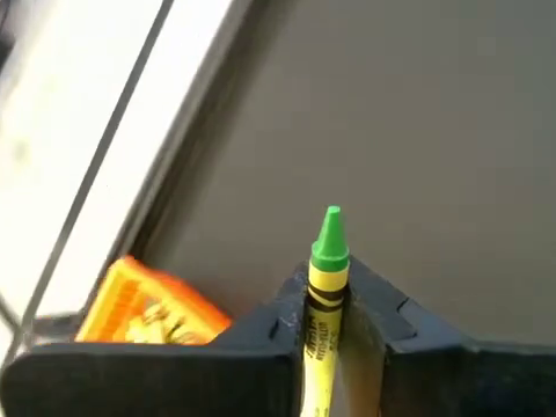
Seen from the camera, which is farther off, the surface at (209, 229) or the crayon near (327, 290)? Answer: surface at (209, 229)
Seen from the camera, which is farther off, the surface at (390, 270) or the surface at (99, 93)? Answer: surface at (99, 93)
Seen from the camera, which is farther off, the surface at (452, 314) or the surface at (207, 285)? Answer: surface at (207, 285)
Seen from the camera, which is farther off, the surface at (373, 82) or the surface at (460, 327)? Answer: surface at (373, 82)
